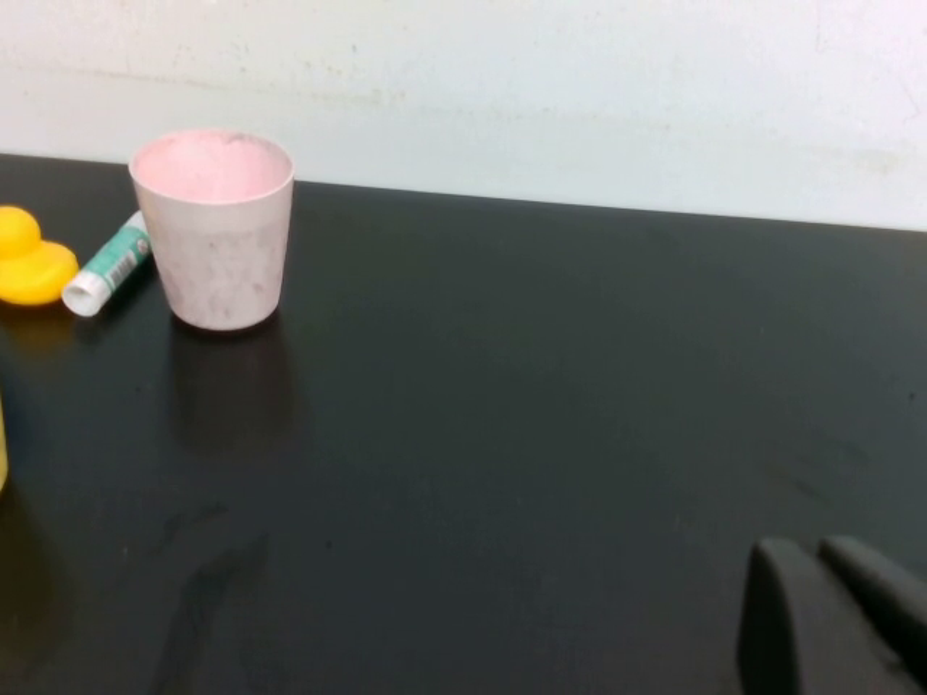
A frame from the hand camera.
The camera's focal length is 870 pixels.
Question: The pink cup seen at (215, 226) — real length? Roughly is fine.
Answer: 4 inches

Question: How wide must the gripper open to fit around the pink cup seen at (215, 226)?
(A) 3 inches (B) 6 inches (C) 11 inches
Answer: (A) 3 inches

